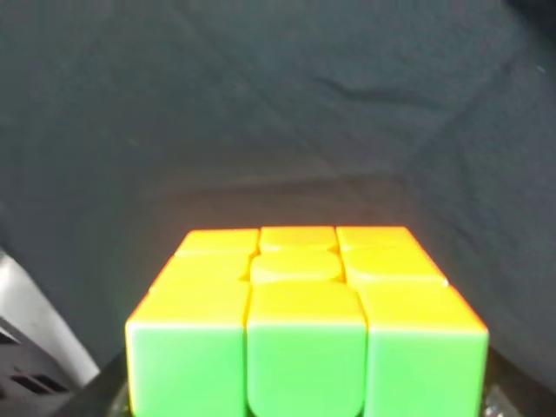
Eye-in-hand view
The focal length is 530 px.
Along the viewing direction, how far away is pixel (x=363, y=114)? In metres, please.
Close to 0.289 metres.
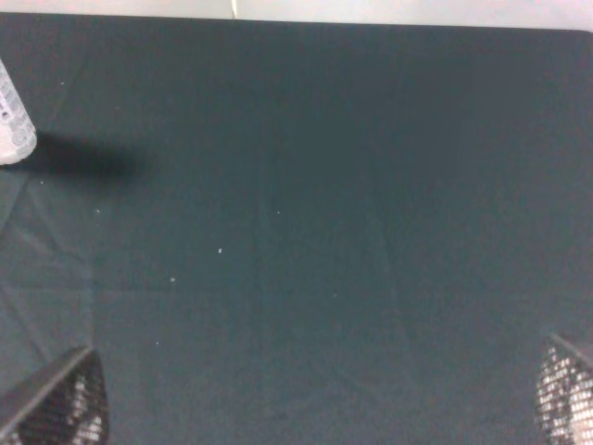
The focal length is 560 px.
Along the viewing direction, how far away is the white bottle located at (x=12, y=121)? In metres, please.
Close to 0.472 metres.
